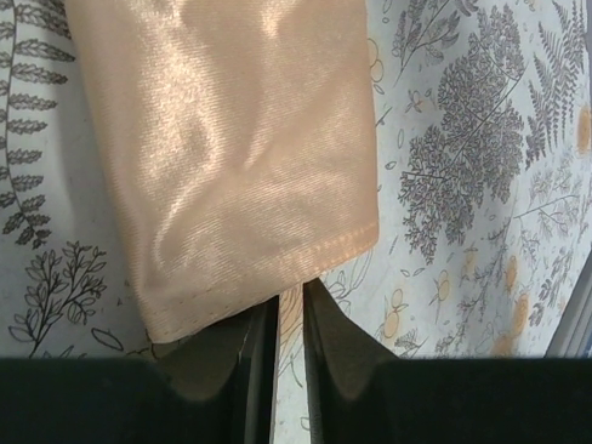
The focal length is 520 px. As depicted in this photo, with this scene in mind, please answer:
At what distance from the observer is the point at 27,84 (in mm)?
99

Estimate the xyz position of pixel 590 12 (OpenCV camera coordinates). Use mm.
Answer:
(258, -184, 451)

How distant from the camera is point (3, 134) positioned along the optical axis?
0.096 meters

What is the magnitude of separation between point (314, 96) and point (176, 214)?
0.148 ft

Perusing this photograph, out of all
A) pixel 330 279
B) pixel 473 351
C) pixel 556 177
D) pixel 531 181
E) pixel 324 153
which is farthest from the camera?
pixel 556 177

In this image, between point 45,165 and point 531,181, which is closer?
point 45,165

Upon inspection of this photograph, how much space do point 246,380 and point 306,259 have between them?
0.155ft

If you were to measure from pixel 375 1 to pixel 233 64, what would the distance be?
9.5 centimetres

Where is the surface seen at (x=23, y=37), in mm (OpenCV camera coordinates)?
(-51, -35, 97)

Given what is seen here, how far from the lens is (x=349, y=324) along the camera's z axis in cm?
10.2

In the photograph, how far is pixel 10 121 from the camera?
0.319ft

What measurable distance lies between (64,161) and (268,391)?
0.241ft

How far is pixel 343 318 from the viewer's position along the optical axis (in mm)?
106

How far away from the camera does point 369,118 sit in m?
0.138

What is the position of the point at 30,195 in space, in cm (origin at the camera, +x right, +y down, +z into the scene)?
(-5.2, -0.5, 10.2)

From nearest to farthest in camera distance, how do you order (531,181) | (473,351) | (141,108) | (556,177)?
(141,108) < (473,351) < (531,181) < (556,177)

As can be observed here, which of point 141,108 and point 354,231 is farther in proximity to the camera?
point 354,231

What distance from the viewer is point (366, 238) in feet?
0.458

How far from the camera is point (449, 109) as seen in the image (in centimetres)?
23.4

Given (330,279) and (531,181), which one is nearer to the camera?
(330,279)

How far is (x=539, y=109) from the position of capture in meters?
0.328

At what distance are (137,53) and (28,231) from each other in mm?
41

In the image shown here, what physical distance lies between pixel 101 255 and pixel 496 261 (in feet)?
0.798
